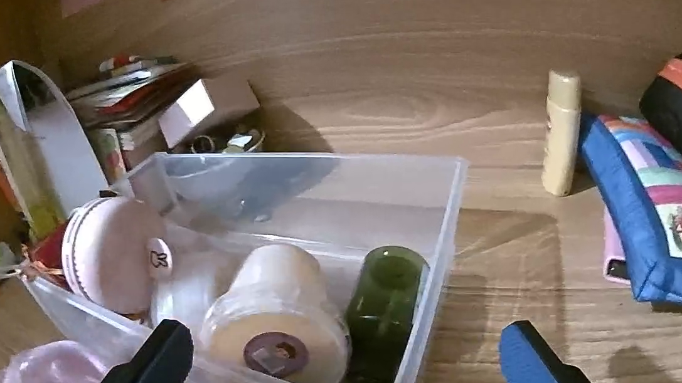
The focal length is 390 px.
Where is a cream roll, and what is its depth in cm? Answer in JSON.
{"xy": [275, 324], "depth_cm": 15.2}
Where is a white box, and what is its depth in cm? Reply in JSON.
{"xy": [206, 104], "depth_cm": 31.1}
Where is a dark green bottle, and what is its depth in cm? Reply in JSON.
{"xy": [382, 299], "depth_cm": 18.5}
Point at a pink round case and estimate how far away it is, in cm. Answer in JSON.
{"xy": [112, 255], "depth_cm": 16.0}
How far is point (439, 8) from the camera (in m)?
0.280
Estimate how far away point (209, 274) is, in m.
0.182
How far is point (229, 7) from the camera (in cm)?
32.5
